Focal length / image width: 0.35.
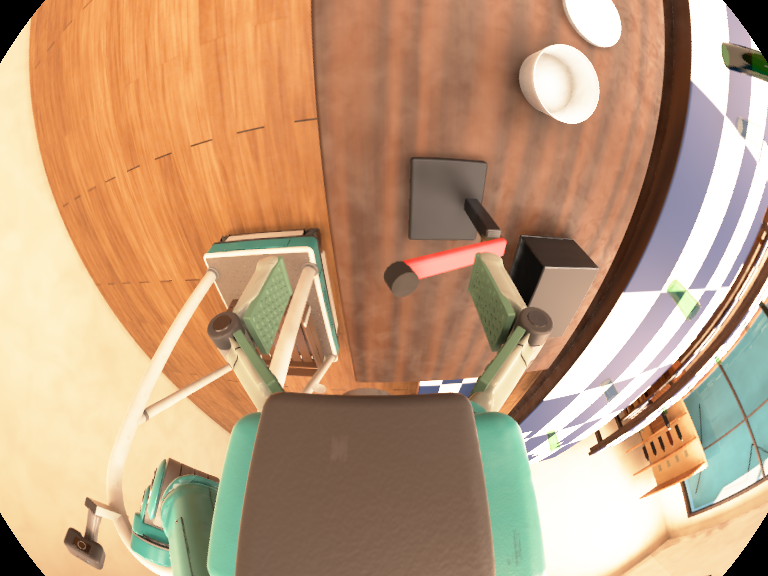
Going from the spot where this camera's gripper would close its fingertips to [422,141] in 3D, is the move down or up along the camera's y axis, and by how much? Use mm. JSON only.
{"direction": "up", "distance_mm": 189}

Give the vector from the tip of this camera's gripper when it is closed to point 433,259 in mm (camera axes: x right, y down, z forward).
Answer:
(47, -17, 103)

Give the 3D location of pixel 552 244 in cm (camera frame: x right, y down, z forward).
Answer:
(28.6, -7.4, 38.9)

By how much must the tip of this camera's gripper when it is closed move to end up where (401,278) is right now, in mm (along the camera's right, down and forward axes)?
(17, 1, 84)

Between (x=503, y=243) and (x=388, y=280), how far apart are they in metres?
0.135

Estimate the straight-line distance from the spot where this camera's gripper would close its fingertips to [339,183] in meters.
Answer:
0.274

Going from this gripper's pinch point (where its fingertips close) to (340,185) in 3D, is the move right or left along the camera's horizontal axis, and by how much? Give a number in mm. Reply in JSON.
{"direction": "left", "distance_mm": 60}

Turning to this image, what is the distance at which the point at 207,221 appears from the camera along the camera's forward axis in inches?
47.42

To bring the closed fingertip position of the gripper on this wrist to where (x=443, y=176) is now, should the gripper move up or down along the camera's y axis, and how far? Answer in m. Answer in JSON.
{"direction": "up", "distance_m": 0.145}

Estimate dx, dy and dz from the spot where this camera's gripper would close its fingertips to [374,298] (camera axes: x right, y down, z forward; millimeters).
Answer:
(-15, 28, 371)

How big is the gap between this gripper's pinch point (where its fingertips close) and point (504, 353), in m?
0.076

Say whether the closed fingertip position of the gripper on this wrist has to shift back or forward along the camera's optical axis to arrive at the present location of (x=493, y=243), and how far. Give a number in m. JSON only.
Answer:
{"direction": "forward", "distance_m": 0.124}

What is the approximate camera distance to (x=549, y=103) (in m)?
0.266

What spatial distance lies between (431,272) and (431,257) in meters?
0.015

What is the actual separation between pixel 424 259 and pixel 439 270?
0.023 metres

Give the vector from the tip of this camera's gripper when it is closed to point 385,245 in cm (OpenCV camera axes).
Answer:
(0.5, -6.1, 29.5)

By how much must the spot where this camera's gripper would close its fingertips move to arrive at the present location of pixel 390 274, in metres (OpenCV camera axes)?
(0.008, -0.003, 0.089)

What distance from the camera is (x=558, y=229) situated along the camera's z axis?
40.2 cm

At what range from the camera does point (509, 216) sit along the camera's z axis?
0.392 meters

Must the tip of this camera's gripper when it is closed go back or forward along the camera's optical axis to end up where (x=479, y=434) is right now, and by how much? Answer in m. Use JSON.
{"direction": "back", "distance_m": 0.087}
